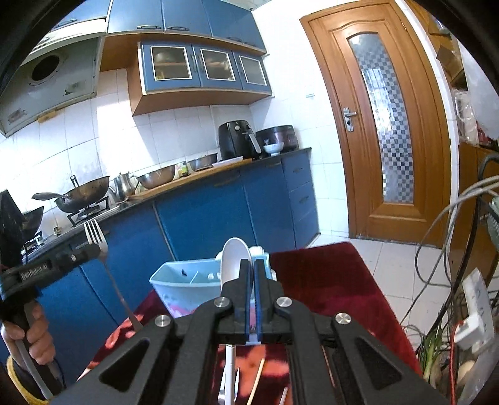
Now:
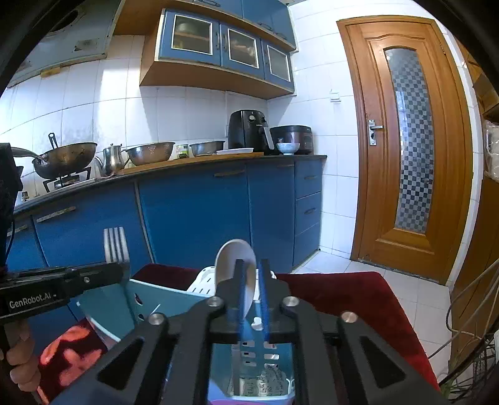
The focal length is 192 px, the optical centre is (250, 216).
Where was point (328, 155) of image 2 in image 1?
[312, 147]
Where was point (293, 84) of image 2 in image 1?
[270, 87]
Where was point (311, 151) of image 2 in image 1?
[296, 146]
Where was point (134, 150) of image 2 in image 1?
[144, 176]
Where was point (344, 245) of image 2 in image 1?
[341, 225]
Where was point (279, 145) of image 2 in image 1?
[266, 147]
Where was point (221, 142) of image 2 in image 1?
[215, 155]
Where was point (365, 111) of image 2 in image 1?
[338, 101]
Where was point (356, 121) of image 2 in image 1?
[332, 112]
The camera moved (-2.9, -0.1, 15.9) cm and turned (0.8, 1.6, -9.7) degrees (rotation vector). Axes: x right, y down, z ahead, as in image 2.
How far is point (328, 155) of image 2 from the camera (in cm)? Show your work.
Match in image 1: (312, 147)
Lens distortion: too large to triangulate
Depth by eye ≈ 130.6 cm
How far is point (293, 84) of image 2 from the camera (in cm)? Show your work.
Match in image 1: (270, 87)
Lens distortion: too large to triangulate
Depth by eye ≈ 127.1 cm
